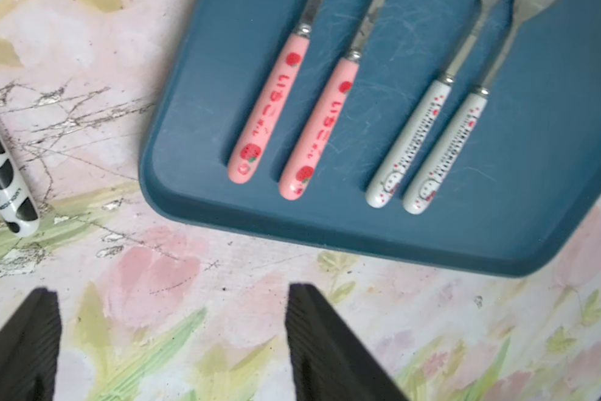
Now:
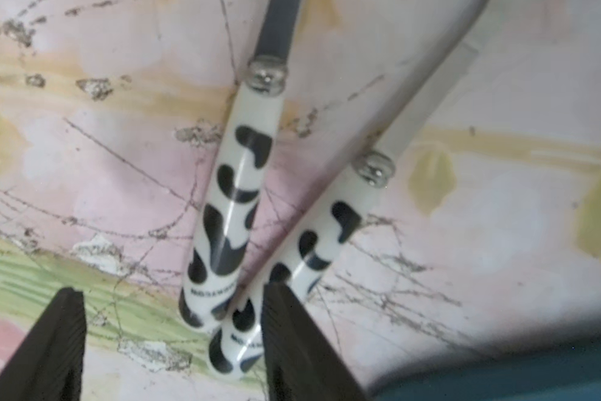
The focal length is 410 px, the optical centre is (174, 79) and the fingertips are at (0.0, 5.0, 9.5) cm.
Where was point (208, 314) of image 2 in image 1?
out of view
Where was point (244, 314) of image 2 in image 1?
out of view
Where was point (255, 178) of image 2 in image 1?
out of view
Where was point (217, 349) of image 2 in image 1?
[11, 223]
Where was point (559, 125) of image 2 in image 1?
out of view
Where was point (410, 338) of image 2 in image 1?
[117, 126]
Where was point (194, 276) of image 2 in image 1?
out of view
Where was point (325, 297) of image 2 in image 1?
[45, 147]
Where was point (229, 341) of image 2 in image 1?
[4, 211]
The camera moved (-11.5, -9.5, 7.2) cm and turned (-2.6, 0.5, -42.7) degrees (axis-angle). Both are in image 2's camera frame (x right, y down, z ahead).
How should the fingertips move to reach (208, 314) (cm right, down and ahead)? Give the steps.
In image 1: out of view, so can't triangulate
Estimated depth ≈ 11.8 cm
Right of the camera ≈ 1.0 cm
Down from the camera ≈ 6.4 cm
From the fingertips = (right, down, depth) − fingertips = (1.0, 6.4, 11.8) − (0.0, 5.0, 9.5) = (1.0, 1.4, 2.3) cm
Would the fingertips close on that exact spot? no
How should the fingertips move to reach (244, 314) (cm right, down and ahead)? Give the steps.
In image 1: out of view, so can't triangulate
Estimated depth ≈ 11.9 cm
Right of the camera ≈ 2.1 cm
Down from the camera ≈ 6.4 cm
From the fingertips = (right, down, depth) − fingertips = (2.1, 6.4, 11.9) − (0.0, 5.0, 9.5) = (2.1, 1.4, 2.4) cm
Would the fingertips close on that exact spot? no
